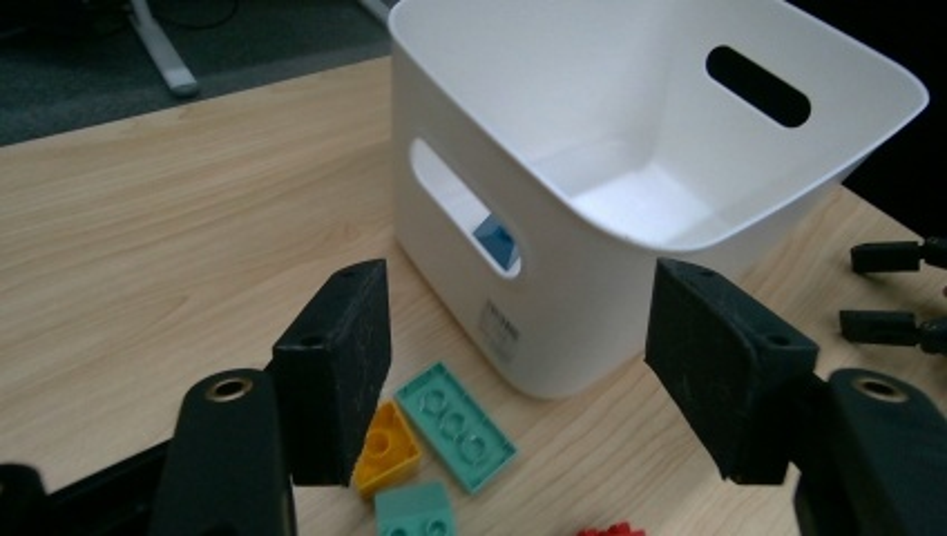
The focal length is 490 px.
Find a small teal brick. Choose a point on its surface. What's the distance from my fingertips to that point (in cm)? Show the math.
Where the fingertips would meet: pixel (515, 301), depth ≈ 11.4 cm
Small teal brick: pixel (414, 512), depth ≈ 20.7 cm
Forward = object depth − fingertip depth = 20.7 − 11.4 = 9.3 cm
Right of the fingertips ≈ -3.5 cm
Down from the fingertips ≈ 9.7 cm
Total distance = √(forward² + right² + down²) = √(9.3² + (-3.5)² + 9.7²) = 13.9 cm
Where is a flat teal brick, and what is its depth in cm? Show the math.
Position in the image: (458, 425)
Edges: (415, 378), (495, 474)
Apparent span = √((495 − 415)² + (474 − 378)²) = 125 px
Actual span ≈ 6.4 cm
Distance from the camera = focal length × actual span / apparent span = 490 × 6.4 / 125 = 25.1 cm
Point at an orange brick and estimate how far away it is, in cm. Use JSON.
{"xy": [385, 445], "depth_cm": 23.1}
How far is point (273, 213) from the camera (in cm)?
32.5
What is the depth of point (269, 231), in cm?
31.6
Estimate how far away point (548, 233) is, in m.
0.173
